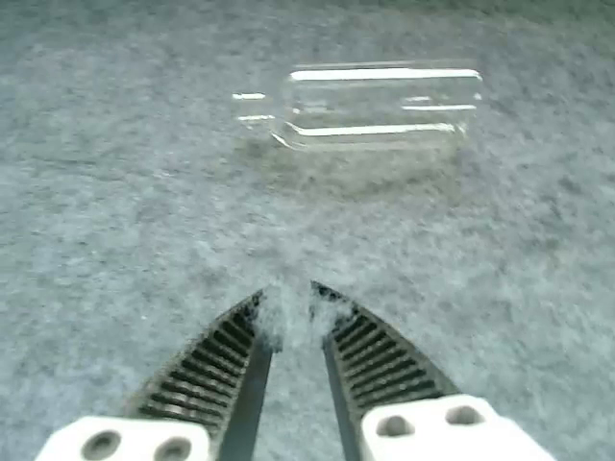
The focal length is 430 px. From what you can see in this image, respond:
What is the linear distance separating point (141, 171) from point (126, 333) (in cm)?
8.4

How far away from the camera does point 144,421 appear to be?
0.077 m

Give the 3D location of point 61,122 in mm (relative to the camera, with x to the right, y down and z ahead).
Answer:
(-135, -59, 238)

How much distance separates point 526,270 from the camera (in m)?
0.193

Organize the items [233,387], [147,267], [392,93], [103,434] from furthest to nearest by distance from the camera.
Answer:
1. [392,93]
2. [147,267]
3. [233,387]
4. [103,434]

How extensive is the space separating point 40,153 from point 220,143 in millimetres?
94

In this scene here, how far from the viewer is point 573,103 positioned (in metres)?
0.234

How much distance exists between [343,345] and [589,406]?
0.123 m

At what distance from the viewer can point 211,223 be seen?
0.206 meters

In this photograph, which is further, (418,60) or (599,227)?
(418,60)

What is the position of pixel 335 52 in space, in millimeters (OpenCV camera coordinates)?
(16, -105, 257)

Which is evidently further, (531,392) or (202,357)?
(531,392)

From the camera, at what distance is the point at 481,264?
195mm

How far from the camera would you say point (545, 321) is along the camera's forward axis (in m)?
0.183

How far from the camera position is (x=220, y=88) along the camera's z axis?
24.6 centimetres

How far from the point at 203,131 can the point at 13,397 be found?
0.147 metres

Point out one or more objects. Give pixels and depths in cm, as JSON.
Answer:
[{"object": "bottle", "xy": [370, 107], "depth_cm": 23.7}]

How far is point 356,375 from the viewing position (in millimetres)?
96
